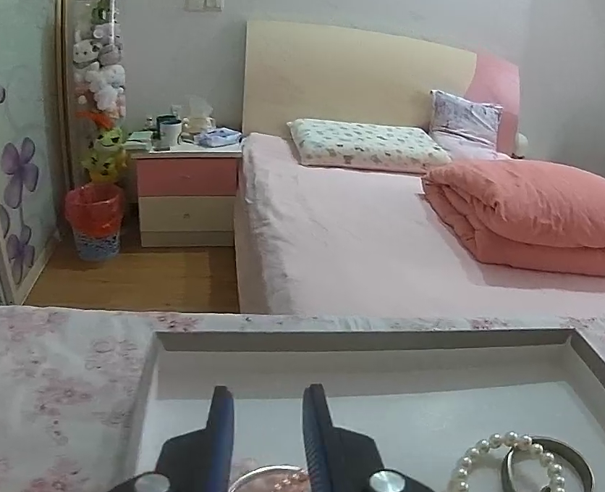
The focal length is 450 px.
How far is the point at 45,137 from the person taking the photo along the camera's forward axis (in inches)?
65.99

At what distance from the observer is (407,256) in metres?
1.15

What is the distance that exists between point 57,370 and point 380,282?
0.84 m

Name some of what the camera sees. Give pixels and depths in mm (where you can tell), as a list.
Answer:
- silver cuff bangle [585, 471]
- bed [342, 225]: 1274 mm
- white pearl bracelet [464, 469]
- nightstand [187, 196]: 1852 mm
- thin silver bangle [260, 473]

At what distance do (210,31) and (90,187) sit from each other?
90.5cm

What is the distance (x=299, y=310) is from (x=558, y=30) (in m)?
2.42

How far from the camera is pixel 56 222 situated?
1878 millimetres

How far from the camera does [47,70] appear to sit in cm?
162.2

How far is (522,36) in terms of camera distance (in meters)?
2.09

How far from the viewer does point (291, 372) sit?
273 mm

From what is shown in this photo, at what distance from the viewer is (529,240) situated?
110.6 centimetres

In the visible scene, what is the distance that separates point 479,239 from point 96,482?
1.18 metres

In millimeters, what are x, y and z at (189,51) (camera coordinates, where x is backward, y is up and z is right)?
(-1900, 924, -507)

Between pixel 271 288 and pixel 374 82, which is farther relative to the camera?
pixel 374 82

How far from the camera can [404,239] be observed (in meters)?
1.24

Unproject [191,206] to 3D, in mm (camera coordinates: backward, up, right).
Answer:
(-1871, 176, -475)

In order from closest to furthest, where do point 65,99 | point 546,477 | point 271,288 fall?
point 546,477, point 271,288, point 65,99

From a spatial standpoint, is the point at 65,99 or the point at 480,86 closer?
the point at 65,99
